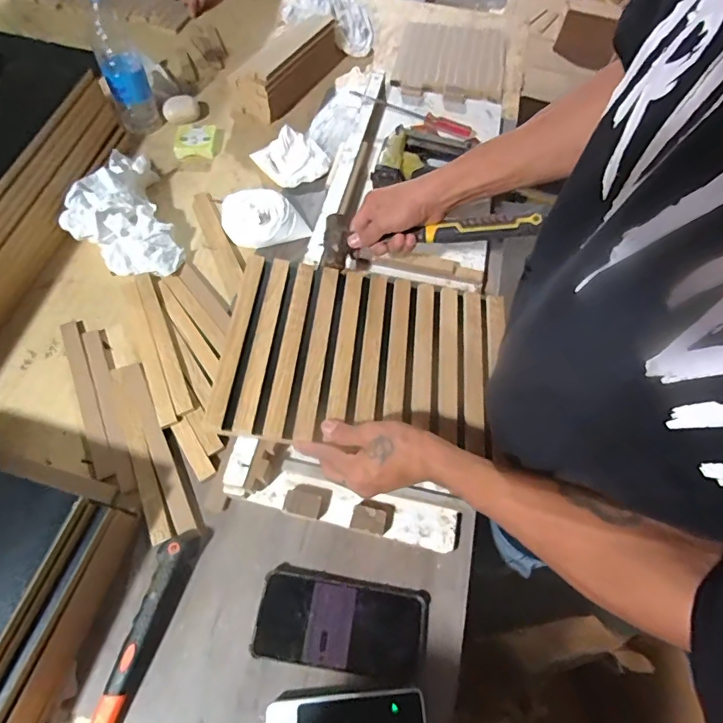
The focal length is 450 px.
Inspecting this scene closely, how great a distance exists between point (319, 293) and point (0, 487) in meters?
0.379

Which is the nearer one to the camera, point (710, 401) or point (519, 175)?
point (710, 401)

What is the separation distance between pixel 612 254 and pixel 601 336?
4.9 centimetres

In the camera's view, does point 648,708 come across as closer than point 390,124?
No

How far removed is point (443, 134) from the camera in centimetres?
78.1

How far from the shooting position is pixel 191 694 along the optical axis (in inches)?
16.47

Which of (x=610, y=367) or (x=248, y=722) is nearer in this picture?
(x=610, y=367)

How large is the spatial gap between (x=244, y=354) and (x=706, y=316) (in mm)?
425

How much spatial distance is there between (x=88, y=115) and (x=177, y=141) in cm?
13.1

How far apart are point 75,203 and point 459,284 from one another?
0.536m

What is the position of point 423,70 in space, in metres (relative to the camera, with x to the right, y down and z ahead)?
(0.125, -0.583, 0.903)

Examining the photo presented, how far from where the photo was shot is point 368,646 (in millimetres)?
439

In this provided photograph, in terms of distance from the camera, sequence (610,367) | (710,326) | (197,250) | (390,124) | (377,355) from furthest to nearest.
1. (390,124)
2. (197,250)
3. (377,355)
4. (610,367)
5. (710,326)

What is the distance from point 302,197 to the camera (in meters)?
0.740

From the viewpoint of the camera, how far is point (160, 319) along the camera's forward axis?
0.609m

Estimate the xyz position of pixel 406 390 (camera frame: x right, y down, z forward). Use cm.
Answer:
(5.2, 3.3, 52.4)

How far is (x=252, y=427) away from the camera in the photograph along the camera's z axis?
0.477 m

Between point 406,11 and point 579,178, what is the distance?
0.982 m

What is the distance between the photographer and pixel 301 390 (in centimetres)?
51.3

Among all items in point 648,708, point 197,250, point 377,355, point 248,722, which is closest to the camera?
point 248,722

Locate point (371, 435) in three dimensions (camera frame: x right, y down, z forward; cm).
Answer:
(1.0, 7.2, 43.8)

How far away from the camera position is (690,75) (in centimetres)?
22.9

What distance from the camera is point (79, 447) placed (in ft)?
1.752
